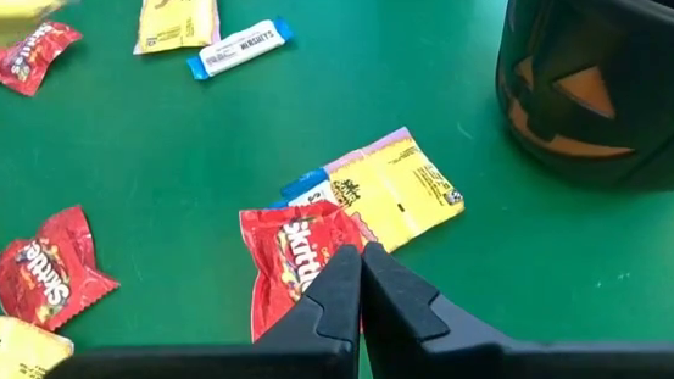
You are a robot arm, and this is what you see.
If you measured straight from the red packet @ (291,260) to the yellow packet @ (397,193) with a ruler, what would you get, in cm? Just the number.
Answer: 8.3
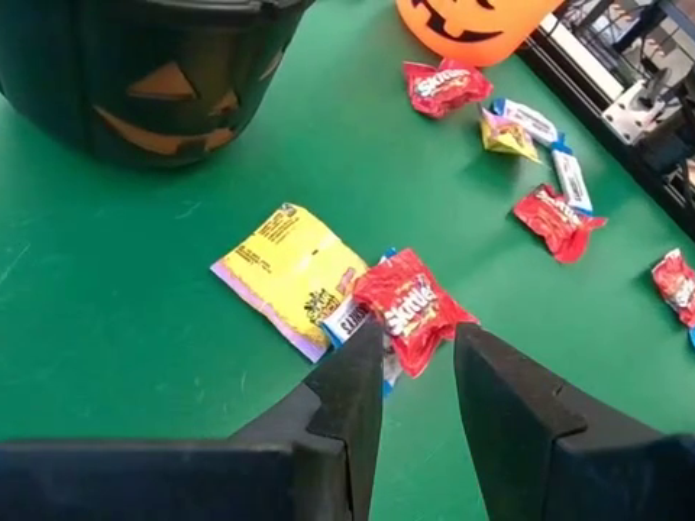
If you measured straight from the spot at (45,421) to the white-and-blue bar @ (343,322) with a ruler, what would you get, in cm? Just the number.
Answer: 15.2
